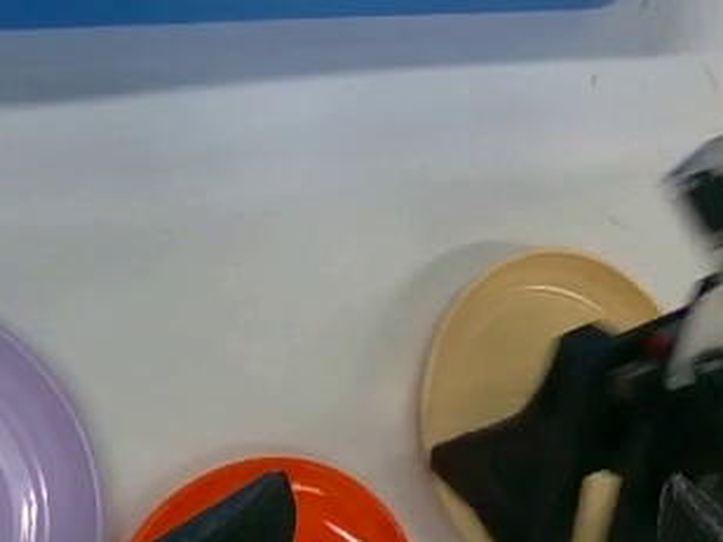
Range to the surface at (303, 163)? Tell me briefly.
The surface at (303, 163) appears at a camera distance of 19.6 inches.

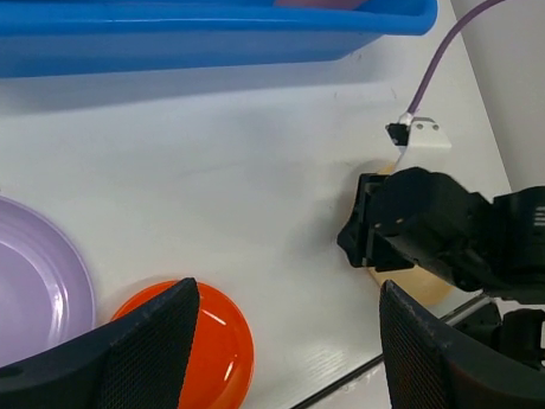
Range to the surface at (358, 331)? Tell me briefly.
The surface at (358, 331) appears at a camera distance of 22.1 inches.

